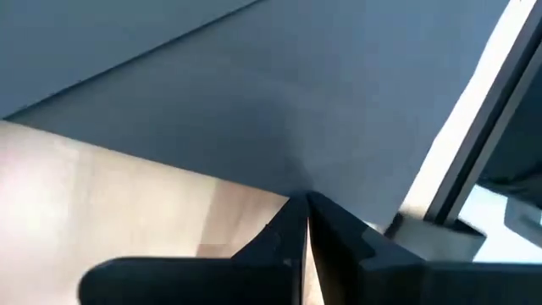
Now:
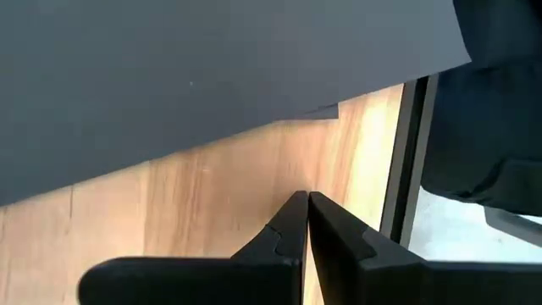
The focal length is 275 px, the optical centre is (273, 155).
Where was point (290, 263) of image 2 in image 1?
on the gripper
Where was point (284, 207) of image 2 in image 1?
on the gripper
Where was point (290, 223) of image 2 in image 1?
on the gripper
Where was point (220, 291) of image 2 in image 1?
on the gripper
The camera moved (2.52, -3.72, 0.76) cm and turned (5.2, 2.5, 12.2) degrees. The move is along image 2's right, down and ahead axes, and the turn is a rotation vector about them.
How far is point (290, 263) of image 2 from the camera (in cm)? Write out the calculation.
In image 1: it moves with the camera, so can't triangulate
Estimated depth ≈ 3.5 cm
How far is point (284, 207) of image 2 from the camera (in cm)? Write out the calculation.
In image 1: it moves with the camera, so can't triangulate
Estimated depth ≈ 8.4 cm
